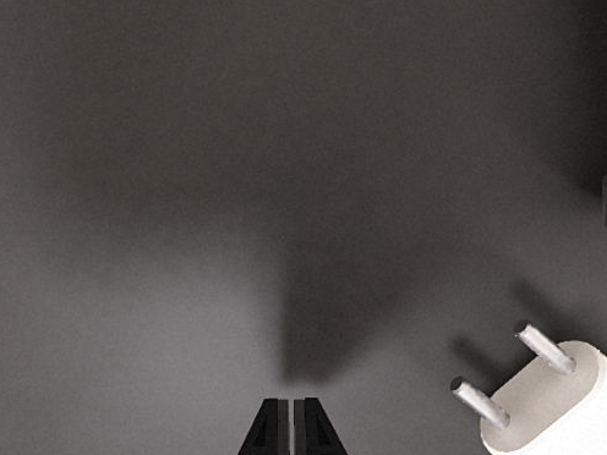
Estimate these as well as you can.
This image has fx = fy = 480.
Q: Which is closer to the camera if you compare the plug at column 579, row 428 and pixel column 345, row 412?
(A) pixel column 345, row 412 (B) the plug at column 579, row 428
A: (B) the plug at column 579, row 428
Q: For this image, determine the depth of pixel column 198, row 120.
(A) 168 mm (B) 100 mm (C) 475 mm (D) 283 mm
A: (B) 100 mm
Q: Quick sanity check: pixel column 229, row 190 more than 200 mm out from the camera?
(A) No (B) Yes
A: (A) No
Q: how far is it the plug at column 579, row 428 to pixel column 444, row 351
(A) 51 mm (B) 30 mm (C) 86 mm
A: (B) 30 mm
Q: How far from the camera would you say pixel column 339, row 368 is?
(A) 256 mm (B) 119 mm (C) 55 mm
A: (B) 119 mm
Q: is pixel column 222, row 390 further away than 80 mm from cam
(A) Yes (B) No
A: (A) Yes
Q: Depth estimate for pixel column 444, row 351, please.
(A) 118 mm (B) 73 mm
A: (A) 118 mm
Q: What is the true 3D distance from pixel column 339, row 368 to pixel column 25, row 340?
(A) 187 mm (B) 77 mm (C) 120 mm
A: (B) 77 mm
